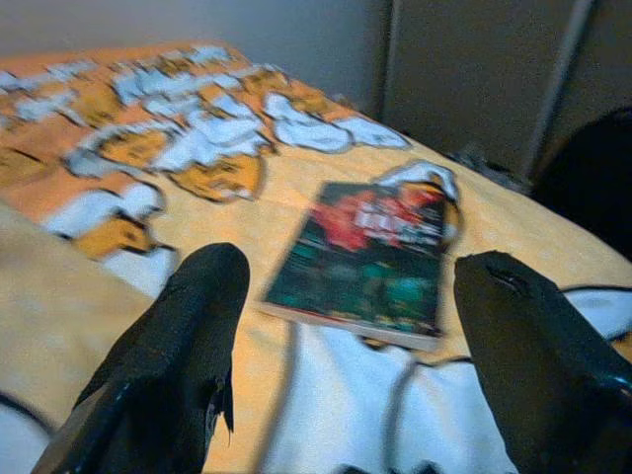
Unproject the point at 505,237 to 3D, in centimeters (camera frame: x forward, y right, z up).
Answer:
(37.9, 17.6, 0.1)

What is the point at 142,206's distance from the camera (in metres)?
0.415

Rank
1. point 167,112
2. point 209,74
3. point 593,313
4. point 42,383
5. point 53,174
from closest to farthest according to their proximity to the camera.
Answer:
1. point 42,383
2. point 593,313
3. point 53,174
4. point 167,112
5. point 209,74

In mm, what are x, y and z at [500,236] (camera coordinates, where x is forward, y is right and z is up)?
(380, 172, 2)

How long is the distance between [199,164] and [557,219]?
411 mm

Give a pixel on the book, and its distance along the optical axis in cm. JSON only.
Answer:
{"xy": [369, 252], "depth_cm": 35.1}

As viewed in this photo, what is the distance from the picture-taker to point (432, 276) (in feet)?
1.067

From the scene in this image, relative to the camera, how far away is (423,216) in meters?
0.391

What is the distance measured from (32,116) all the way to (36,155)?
0.599 feet

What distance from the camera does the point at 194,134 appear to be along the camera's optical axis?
58.3 cm

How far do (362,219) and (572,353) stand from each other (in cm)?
33.0

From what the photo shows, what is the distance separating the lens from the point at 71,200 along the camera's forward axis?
1.424 ft

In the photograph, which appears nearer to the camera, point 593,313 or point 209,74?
point 593,313

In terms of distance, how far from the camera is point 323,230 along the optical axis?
0.380 meters

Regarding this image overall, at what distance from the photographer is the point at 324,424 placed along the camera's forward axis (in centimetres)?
22.5

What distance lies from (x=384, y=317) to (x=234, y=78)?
2.261 feet

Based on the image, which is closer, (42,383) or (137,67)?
(42,383)

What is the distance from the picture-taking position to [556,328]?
0.068m
